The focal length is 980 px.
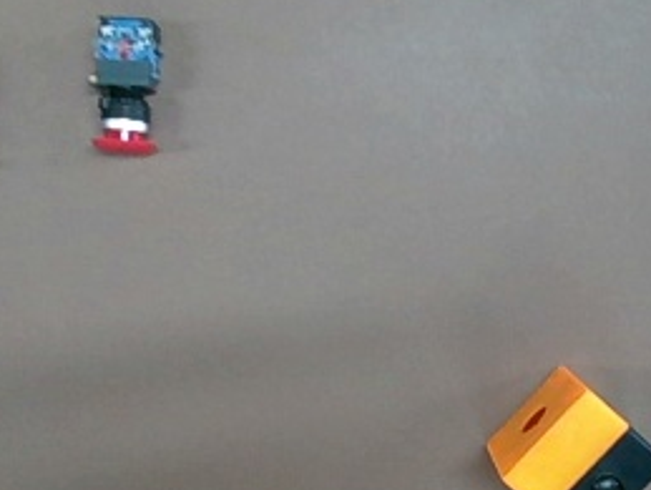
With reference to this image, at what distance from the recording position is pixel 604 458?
1.792 feet

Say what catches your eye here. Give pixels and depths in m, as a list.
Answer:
- red button (126, 84): 0.585 m

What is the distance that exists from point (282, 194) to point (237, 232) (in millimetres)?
37

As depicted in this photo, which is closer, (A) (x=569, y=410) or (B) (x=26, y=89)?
(A) (x=569, y=410)

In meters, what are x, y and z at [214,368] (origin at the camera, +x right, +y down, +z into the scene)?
(-0.072, 0.081, 0.627)

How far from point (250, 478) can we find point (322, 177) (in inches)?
7.97

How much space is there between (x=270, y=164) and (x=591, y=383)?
247mm

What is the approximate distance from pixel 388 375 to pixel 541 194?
14.9 centimetres

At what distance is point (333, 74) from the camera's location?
2.003ft

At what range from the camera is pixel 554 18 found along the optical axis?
23.74 inches

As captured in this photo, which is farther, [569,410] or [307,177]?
[307,177]

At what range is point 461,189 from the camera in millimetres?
613

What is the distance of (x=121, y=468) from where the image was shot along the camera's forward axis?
0.63m

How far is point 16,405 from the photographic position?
0.63 m

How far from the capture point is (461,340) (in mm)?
620

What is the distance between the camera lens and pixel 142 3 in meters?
0.61

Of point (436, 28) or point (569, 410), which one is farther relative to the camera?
point (436, 28)

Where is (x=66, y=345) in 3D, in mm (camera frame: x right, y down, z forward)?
(-169, 66, 629)
